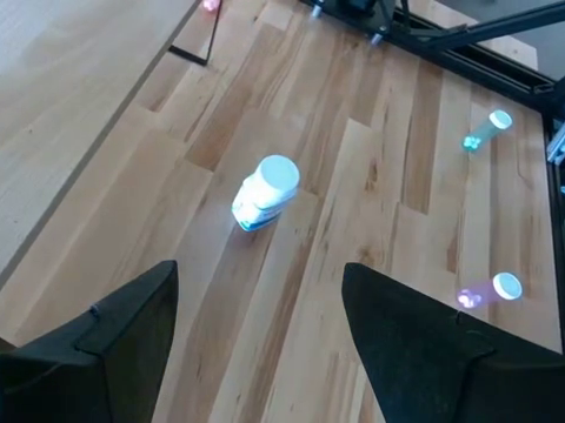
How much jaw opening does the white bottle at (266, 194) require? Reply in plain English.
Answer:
Maybe 4 cm.
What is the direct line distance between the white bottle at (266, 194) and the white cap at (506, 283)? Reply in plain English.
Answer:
Best guess: 26 cm.
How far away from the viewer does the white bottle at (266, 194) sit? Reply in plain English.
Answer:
35 cm from the camera.
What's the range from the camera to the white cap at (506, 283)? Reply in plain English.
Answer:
Maybe 38 cm.
